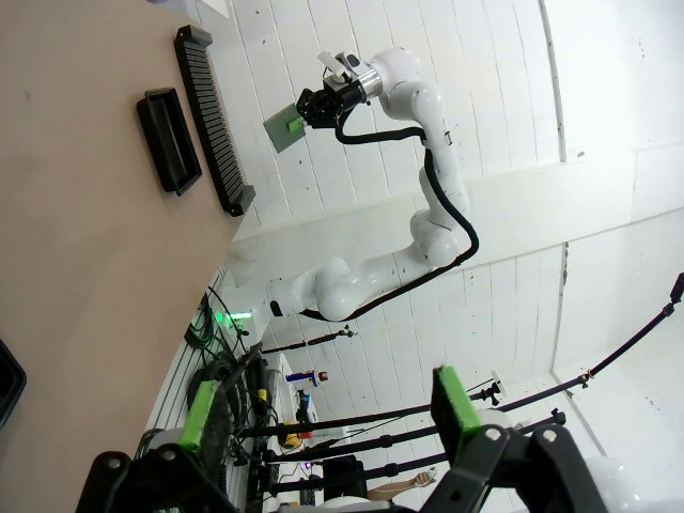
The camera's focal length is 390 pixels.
**Question:** Tell which is farther away: the spot at column 369, row 42 or the spot at column 477, row 282.
**Answer:** Looking at the spot at column 369, row 42 and the spot at column 477, row 282, the one further back is the spot at column 477, row 282.

**Question:** Depth estimate for the spot at column 439, row 326, please. No need to be exact.
**Answer:** The distance from the camera to the spot at column 439, row 326 is 2.6m.

**Question:** camera to the spot at column 494, row 288 distance pls
No need to be exact.
**Answer:** Seen from the camera, the spot at column 494, row 288 lies at a depth of 2.5m.

**Question:** Out of the spot at column 469, row 283 and the spot at column 177, row 312, which one is the farther away?
**Answer:** Comparing the spot at column 469, row 283 with the spot at column 177, row 312, the object at greater depth is the spot at column 469, row 283.

